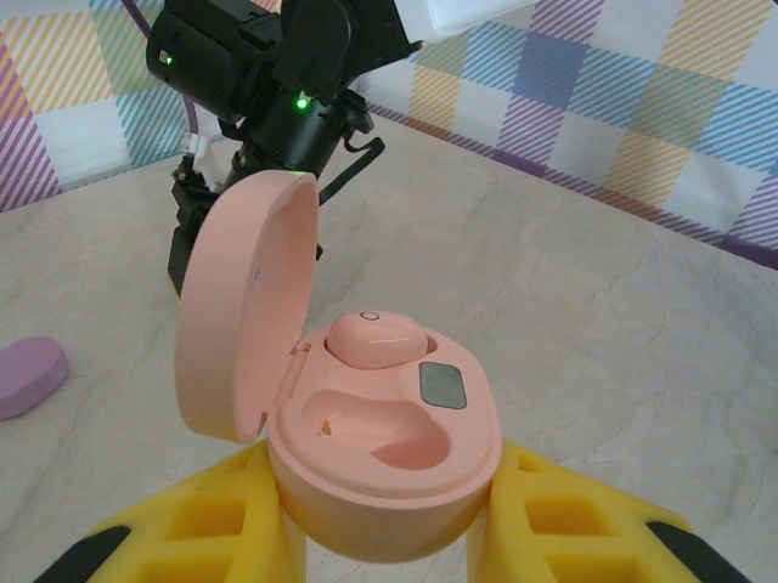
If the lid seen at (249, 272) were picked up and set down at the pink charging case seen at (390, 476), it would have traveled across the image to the right.
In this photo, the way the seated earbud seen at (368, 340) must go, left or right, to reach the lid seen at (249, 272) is left.
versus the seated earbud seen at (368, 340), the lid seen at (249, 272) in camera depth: closer
